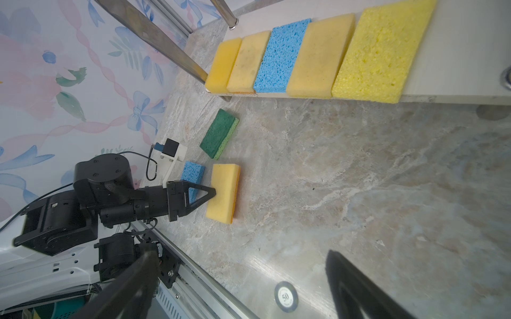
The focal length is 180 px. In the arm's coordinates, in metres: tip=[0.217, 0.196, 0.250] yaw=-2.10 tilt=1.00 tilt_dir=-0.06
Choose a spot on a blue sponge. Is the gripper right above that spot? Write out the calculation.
Blue sponge: pixel (284, 42)
Where the gripper would land: (330, 243)
Gap right in the picture ≈ -0.002 m
Gap up in the picture ≈ 0.316 m
Picture right, in the arm's axes = (cos(yaw), sin(yaw)) = (cos(-2.10), sin(-2.10)) = (-0.505, -0.863)
Picture up, in the arm's axes = (-sin(yaw), cos(yaw)) = (0.863, -0.505)
Move = gap right × picture right + gap up × picture up = -0.002 × (-0.505, -0.863) + 0.316 × (0.863, -0.505) = (0.274, -0.158) m
Target = tip + move = (0.217, 0.196) + (0.274, -0.158) = (0.491, 0.038) m
Distance to move = √(0.274² + (-0.158)²) = 0.316 m
Lined up (within 0.02 m)? 0.316 ≥ 0.02, so no
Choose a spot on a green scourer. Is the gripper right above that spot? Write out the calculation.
Green scourer: pixel (213, 143)
Where the gripper would land: (330, 243)
Gap right in the picture ≈ -0.238 m
Gap up in the picture ≈ 0.225 m
Picture right, in the arm's axes = (cos(yaw), sin(yaw)) = (cos(-2.10), sin(-2.10)) = (-0.505, -0.863)
Picture up, in the arm's axes = (-sin(yaw), cos(yaw)) = (0.863, -0.505)
Move = gap right × picture right + gap up × picture up = -0.238 × (-0.505, -0.863) + 0.225 × (0.863, -0.505) = (0.314, 0.092) m
Target = tip + move = (0.217, 0.196) + (0.314, 0.092) = (0.531, 0.288) m
Distance to move = √(0.314² + 0.092²) = 0.327 m
Lined up (within 0.02 m)? 0.327 ≥ 0.02, so no
